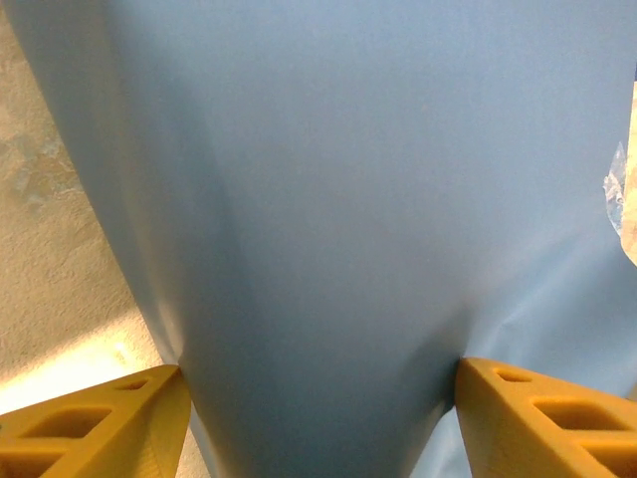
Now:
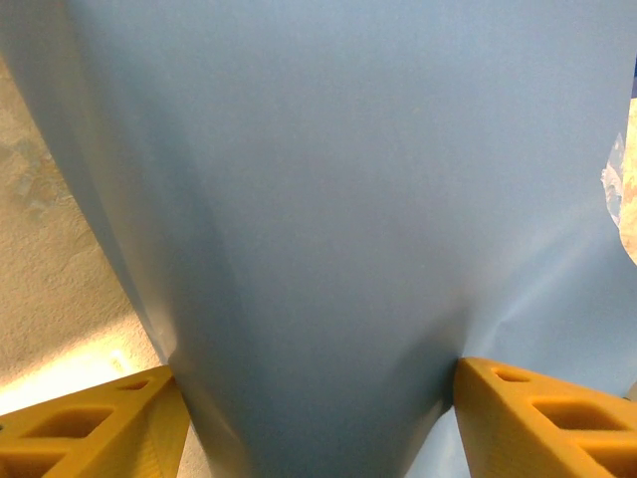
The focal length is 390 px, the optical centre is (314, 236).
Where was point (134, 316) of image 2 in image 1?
[136, 309]
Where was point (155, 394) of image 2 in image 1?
on the gripper
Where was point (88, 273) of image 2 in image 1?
[88, 266]
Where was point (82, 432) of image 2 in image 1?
on the gripper
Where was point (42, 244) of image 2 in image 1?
[41, 238]
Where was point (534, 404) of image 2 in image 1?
on the gripper
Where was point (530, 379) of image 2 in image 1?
on the gripper
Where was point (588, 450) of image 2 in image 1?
on the gripper
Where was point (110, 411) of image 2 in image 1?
on the gripper
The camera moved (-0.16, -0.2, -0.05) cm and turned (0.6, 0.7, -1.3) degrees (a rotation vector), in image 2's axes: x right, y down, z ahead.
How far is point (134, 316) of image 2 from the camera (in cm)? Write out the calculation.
Same point in image 1: (136, 309)
Lens distortion: small
Without the rotation = (136, 309) rotated by (-0.6, -0.7, 1.3) degrees = (128, 310)
Shift in x = 128 - 134 = -6 px, too small to triangulate
Estimated depth ≈ 11.2 cm
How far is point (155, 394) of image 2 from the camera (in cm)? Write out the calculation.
Same point in image 1: it moves with the camera, so can't triangulate
Estimated depth ≈ 7.8 cm
